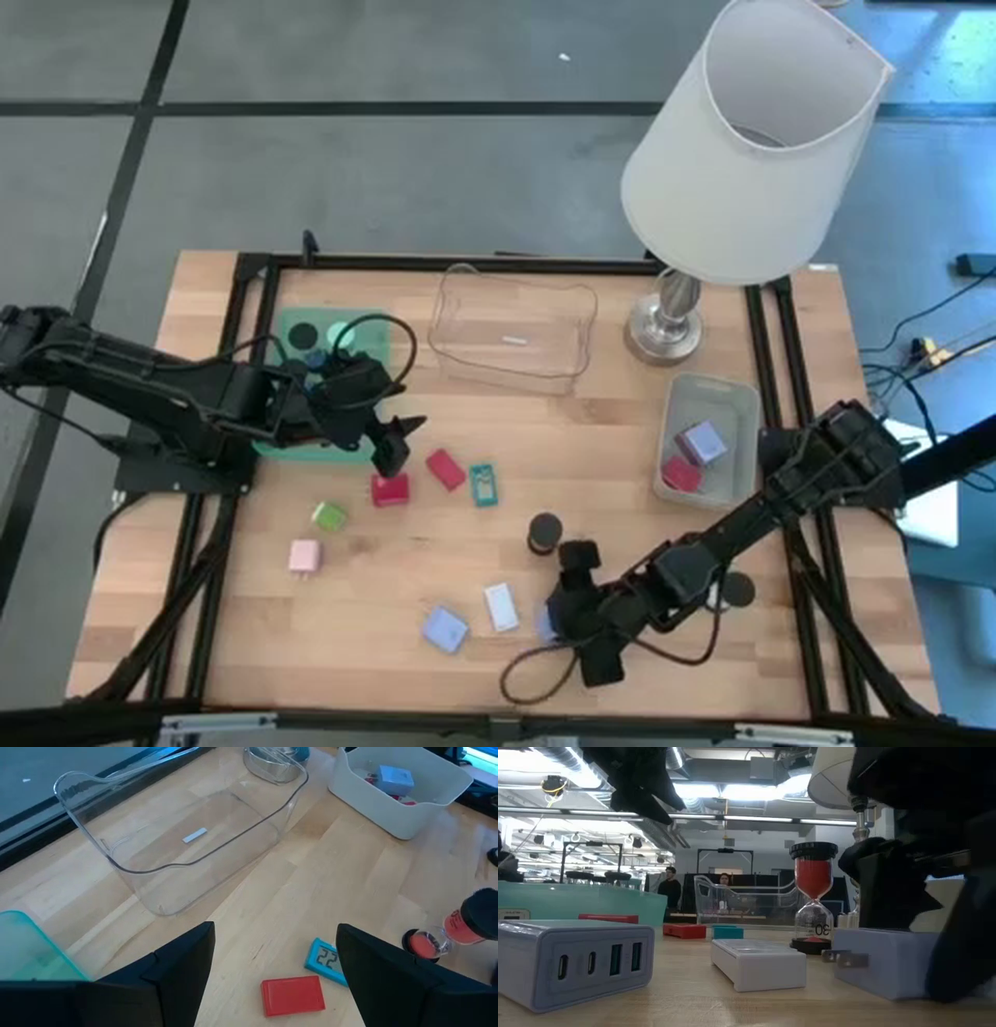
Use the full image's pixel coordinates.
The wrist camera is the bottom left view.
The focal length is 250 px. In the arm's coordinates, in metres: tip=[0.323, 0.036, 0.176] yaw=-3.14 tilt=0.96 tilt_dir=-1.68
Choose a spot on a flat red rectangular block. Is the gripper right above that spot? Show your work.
Flat red rectangular block: pixel (293, 995)
Spot straight below the gripper: (234, 1008)
Gap right in the image ≈ 0.059 m
Gap up in the image ≈ 0.010 m
Image right, in the arm's axes = (cos(yaw), sin(yaw)) = (cos(-3.14), sin(-3.14)) = (-1.000, -0.002)
Image up, in the arm's axes = (-sin(yaw), cos(yaw)) = (0.002, -1.000)
Move = gap right * image right + gap up * image up = 0.059 * (-1.000, -0.002) + 0.010 * (0.002, -1.000) = (-0.059, -0.010) m
Goal = tip + move = (0.323, 0.036) + (-0.059, -0.010) = (0.264, 0.026) m
Distance to move = sqrt((-0.059)^2 + (-0.010)^2) = 0.060 m
Lined up (within 0.02 m)? 0.060 >= 0.02, so no
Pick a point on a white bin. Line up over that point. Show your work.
White bin: pixel (397, 793)
Spot straight below the gripper: (234, 1008)
Gap right in the image ≈ 0.260 m
Gap up in the image ≈ 0.331 m
Image right, in the arm's axes = (cos(yaw), sin(yaw)) = (cos(-3.14), sin(-3.14)) = (-1.000, -0.002)
Image up, in the arm's axes = (-sin(yaw), cos(yaw)) = (0.002, -1.000)
Move = gap right * image right + gap up * image up = 0.260 * (-1.000, -0.002) + 0.331 * (0.002, -1.000) = (-0.259, -0.332) m
Goal = tip + move = (0.323, 0.036) + (-0.259, -0.332) = (0.064, -0.296) m
Distance to move = sqrt((-0.259)^2 + (-0.332)^2) = 0.421 m
Lined up to begin with (within 0.02 m)? 0.421 >= 0.02, so no
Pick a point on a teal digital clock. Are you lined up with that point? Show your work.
Teal digital clock: pixel (326, 961)
Spot straight below the gripper: (234, 1008)
Gap right in the image ≈ 0.103 m
Gap up in the image ≈ 0.049 m
Image right, in the arm's axes = (cos(yaw), sin(yaw)) = (cos(-3.14), sin(-3.14)) = (-1.000, -0.002)
Image up, in the arm's axes = (-sin(yaw), cos(yaw)) = (0.002, -1.000)
Move = gap right * image right + gap up * image up = 0.103 * (-1.000, -0.002) + 0.049 * (0.002, -1.000) = (-0.103, -0.049) m
Goal = tip + move = (0.323, 0.036) + (-0.103, -0.049) = (0.220, -0.013) m
Distance to move = sqrt((-0.103)^2 + (-0.049)^2) = 0.114 m
Lined up (within 0.02 m)? 0.114 >= 0.02, so no
